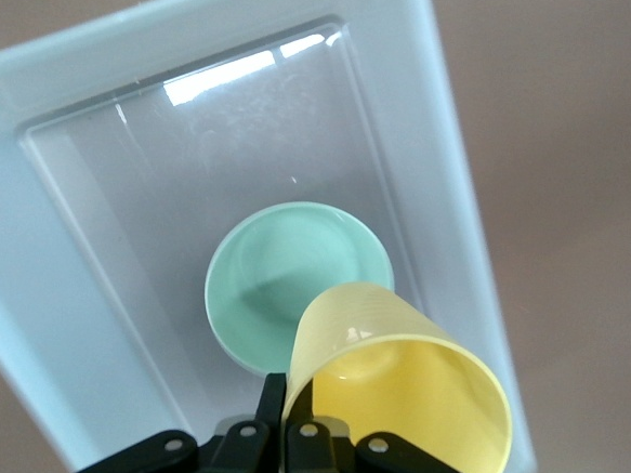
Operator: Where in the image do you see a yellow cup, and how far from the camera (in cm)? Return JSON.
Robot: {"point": [398, 377], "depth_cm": 20.7}
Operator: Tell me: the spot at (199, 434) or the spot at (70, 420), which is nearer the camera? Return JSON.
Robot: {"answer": "spot at (70, 420)"}
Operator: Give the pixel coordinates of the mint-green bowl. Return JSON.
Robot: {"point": [279, 278]}
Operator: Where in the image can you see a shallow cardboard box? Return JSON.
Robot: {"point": null}
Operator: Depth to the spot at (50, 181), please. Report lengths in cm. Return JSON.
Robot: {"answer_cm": 26.8}
